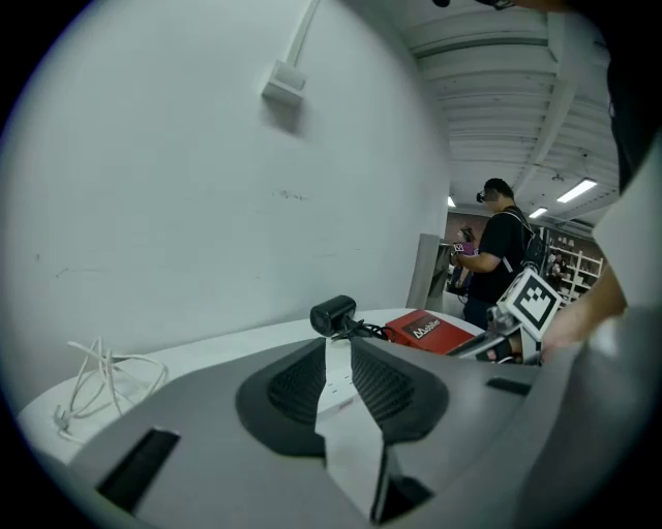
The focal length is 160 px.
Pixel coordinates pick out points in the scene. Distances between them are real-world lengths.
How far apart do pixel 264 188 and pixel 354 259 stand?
1.196 feet

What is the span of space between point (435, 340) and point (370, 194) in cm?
49.5

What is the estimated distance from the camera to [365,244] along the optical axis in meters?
0.572

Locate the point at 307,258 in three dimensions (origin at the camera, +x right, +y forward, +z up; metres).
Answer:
(-0.065, 0.413, 0.014)

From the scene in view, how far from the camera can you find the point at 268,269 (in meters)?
0.343

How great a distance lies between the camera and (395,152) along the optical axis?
0.583 metres

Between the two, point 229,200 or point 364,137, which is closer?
point 229,200

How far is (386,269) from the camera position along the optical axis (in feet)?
2.389

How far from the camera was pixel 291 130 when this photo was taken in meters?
0.289

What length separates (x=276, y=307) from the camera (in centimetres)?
37.7

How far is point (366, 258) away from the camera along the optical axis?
595 millimetres

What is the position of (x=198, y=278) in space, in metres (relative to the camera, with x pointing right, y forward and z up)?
(-0.254, 0.243, -0.027)

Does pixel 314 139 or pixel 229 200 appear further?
pixel 314 139

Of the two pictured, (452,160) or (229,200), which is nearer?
(229,200)

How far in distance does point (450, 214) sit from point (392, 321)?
6418mm

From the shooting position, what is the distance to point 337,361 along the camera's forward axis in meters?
0.280

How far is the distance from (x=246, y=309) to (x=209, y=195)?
24.9cm

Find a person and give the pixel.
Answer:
(504, 258)

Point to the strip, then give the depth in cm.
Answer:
(337, 378), 20.7 cm
